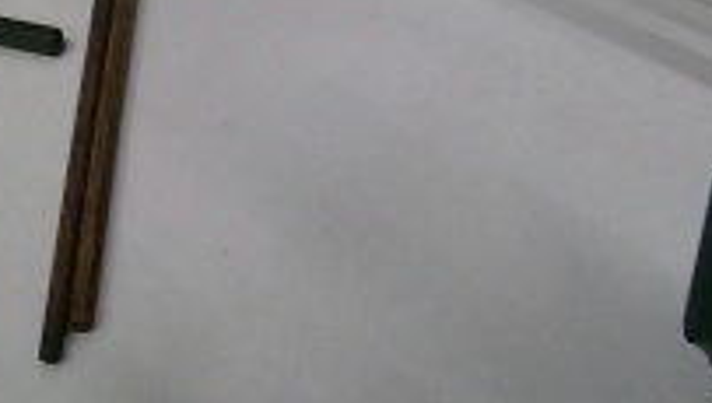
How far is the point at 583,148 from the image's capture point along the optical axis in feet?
0.553

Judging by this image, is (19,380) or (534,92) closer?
(19,380)

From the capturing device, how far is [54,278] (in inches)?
5.90

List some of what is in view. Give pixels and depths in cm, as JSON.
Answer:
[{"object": "paired brown wooden chopsticks", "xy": [103, 40], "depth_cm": 19.1}, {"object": "white tabletop", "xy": [412, 233], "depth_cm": 15.7}]

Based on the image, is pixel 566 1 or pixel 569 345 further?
pixel 566 1

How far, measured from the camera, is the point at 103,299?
0.490 feet

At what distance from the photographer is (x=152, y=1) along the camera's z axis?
0.203m

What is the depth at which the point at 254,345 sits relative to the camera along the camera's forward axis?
0.144 metres

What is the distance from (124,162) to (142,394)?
0.056m

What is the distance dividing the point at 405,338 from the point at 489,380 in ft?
0.052

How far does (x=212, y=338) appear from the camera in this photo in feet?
0.474

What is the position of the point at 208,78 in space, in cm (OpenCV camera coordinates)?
(-3.7, -3.0, 18.5)

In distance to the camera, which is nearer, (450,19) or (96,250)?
(96,250)

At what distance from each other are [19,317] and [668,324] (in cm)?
12.1

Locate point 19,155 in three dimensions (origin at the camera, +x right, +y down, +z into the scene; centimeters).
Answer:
(-8.0, -1.0, 17.2)

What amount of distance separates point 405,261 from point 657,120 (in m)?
0.064

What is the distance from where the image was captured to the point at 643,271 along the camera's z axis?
151mm

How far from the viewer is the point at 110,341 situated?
144 mm
